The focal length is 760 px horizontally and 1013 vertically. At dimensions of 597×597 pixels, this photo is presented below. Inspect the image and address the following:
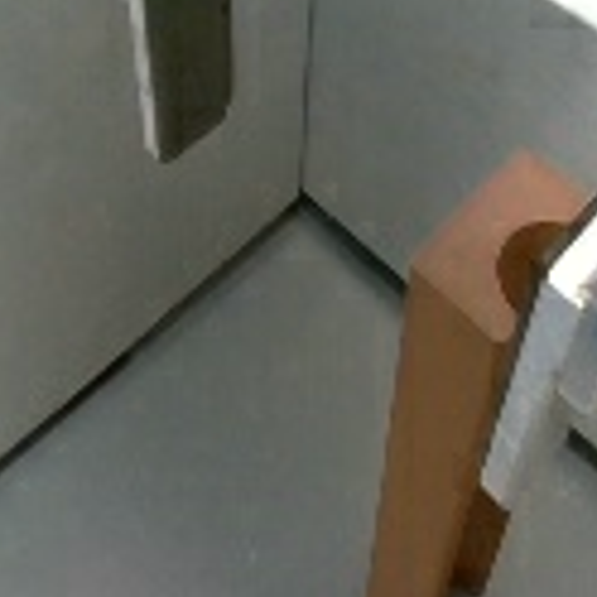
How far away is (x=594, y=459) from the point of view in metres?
0.34

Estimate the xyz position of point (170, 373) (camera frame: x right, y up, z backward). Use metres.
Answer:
(-0.062, -0.028, -0.363)

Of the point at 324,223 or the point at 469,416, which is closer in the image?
the point at 469,416

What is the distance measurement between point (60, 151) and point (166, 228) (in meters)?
0.06

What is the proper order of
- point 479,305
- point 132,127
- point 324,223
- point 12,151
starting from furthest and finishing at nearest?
point 324,223
point 132,127
point 12,151
point 479,305

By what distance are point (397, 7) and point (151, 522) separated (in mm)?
231

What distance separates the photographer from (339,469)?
33.5cm

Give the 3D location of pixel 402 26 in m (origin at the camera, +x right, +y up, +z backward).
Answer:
(0.053, 0.103, -0.400)

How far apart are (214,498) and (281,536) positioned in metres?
0.03

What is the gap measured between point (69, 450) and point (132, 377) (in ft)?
0.13

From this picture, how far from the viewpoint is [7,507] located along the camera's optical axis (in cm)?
32.2

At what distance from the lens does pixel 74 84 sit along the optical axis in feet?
1.16

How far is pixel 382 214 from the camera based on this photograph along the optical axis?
1.296ft

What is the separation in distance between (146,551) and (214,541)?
0.03 meters

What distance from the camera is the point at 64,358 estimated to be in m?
0.34

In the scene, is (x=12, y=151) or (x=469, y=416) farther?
(x=12, y=151)

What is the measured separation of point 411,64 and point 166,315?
156 mm

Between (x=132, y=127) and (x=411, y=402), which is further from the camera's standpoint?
(x=132, y=127)

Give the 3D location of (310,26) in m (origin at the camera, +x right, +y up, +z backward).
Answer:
(0.006, 0.110, -0.428)

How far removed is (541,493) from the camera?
32.8 centimetres

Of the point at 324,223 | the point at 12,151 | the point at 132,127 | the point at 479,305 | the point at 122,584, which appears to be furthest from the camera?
the point at 324,223

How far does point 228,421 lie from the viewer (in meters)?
0.35

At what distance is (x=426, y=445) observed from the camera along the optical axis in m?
0.21
